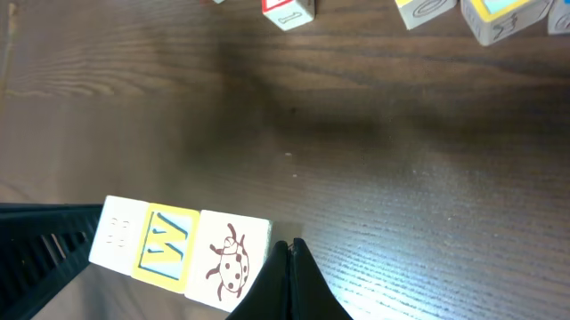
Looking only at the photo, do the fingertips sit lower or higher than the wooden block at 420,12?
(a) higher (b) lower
(b)
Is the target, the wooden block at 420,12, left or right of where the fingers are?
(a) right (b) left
(a)
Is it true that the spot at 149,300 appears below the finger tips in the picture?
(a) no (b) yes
(b)
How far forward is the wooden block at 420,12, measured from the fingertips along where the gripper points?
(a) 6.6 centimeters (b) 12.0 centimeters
(b)
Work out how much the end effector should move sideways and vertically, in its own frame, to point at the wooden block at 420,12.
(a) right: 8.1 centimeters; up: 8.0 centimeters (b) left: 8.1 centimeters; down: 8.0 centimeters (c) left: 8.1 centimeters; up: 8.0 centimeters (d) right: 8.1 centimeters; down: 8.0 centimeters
(a)
